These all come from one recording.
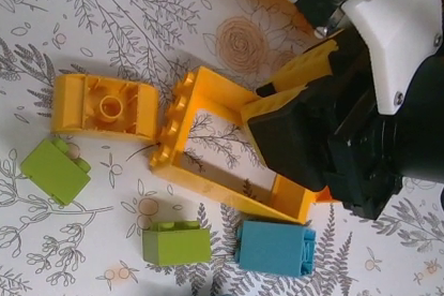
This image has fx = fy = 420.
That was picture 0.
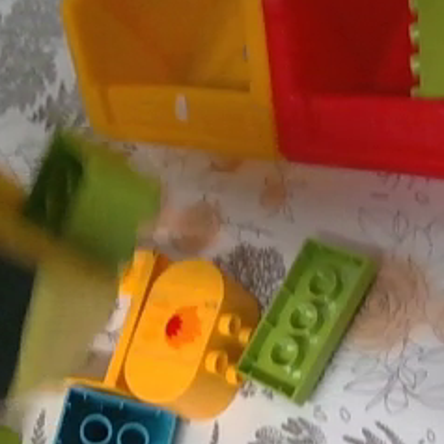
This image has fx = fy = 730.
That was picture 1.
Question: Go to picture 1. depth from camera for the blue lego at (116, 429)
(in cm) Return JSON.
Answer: {"value_cm": 31.1}

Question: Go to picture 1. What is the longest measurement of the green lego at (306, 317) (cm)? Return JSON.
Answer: {"value_cm": 6.5}

